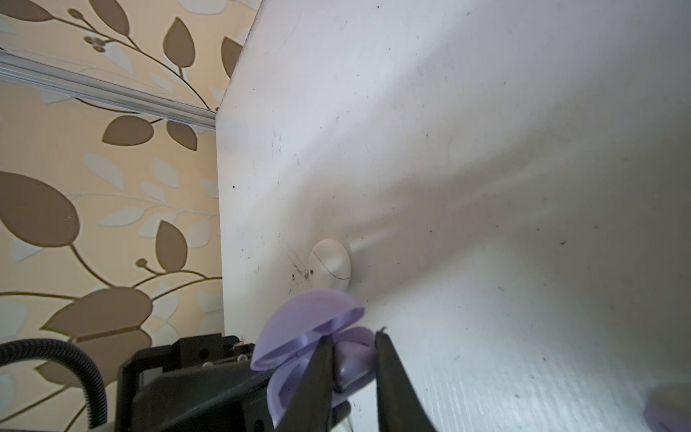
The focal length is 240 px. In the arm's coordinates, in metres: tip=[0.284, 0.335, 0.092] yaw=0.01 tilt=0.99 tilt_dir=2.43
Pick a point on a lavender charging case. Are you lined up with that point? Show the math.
Lavender charging case: at (317, 312)
Where the gripper would land if lowered straight down: (351, 347)
Error right in the image ≈ -0.008 m
Error up in the image ≈ 0.013 m
Image right, in the arm's axes = (cos(yaw), sin(yaw)) = (cos(0.01), sin(0.01)) = (1.000, 0.010)
Image up, in the arm's axes = (-sin(yaw), cos(yaw)) = (-0.010, 1.000)
Move = error right · image right + error up · image up = -0.008 · (1.000, 0.010) + 0.013 · (-0.010, 1.000) = (-0.008, 0.013) m
Target = tip + move = (0.284, 0.335) + (-0.008, 0.013) = (0.276, 0.348) m
Distance to move = √((-0.008)² + 0.013²) = 0.015 m
Lined up (within 0.02 m)? 0.015 < 0.02, so yes
